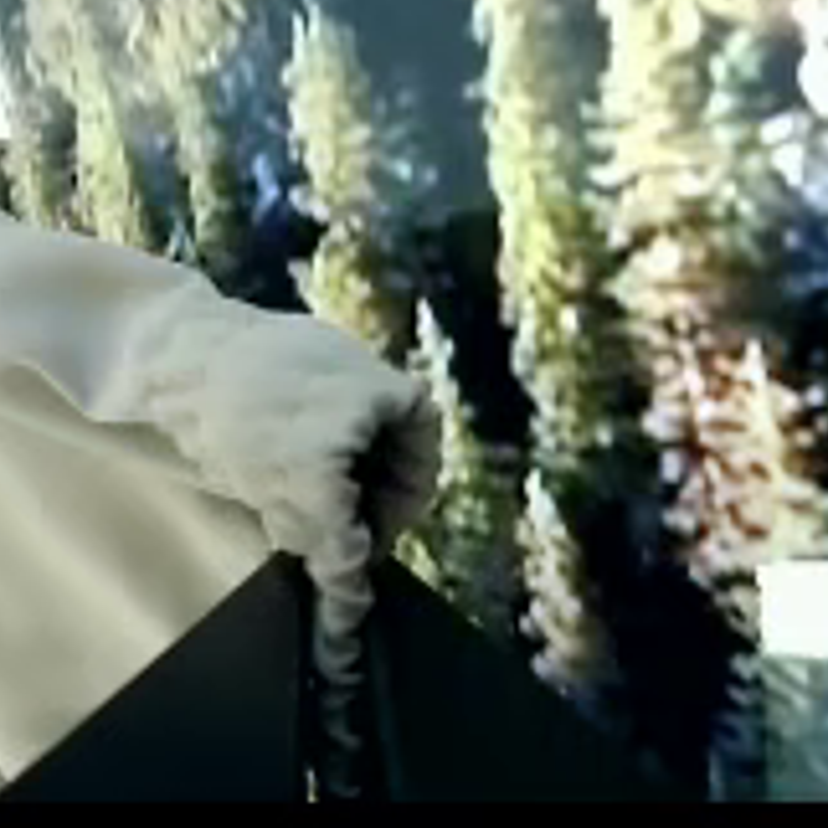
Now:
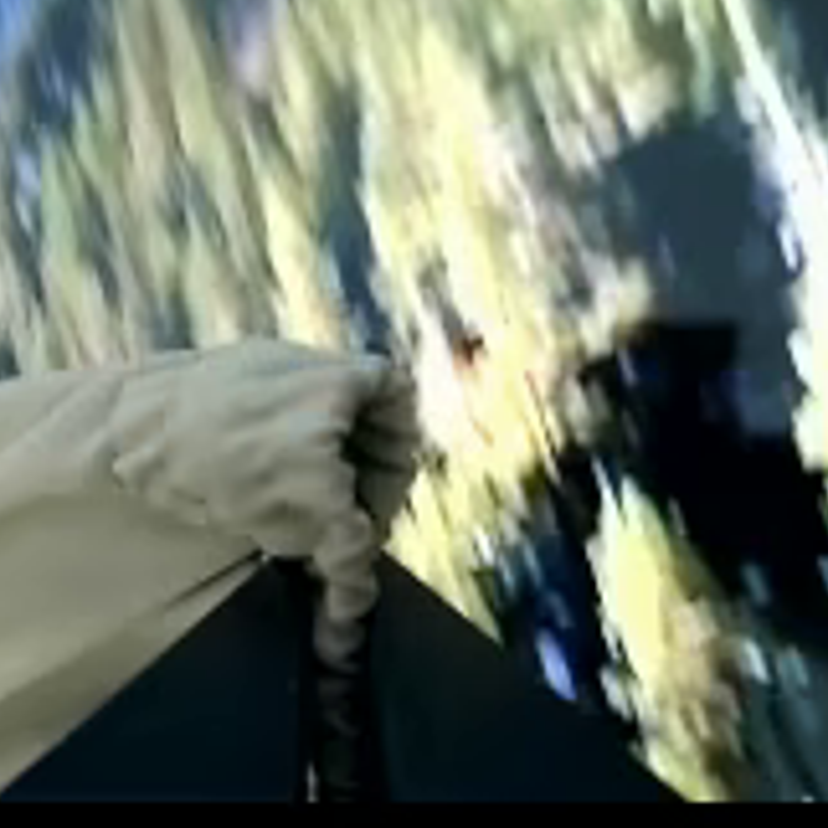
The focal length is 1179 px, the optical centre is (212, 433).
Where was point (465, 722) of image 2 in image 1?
on the gripper
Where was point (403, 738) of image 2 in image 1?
on the gripper
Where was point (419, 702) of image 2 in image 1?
on the gripper
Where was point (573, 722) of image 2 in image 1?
on the gripper
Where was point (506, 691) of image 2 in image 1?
on the gripper
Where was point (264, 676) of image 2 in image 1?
on the gripper
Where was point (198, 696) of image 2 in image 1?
on the gripper
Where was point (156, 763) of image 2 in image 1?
on the gripper
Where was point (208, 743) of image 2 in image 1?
on the gripper
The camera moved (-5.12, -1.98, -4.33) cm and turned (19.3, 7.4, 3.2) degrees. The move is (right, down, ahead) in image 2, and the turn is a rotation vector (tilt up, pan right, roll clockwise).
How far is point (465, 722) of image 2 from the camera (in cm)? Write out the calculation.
Match in image 1: it moves with the camera, so can't triangulate
Depth by eye ~ 11.1 cm
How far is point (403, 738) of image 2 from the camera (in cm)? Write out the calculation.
Match in image 1: it moves with the camera, so can't triangulate
Depth by eye ~ 11.3 cm
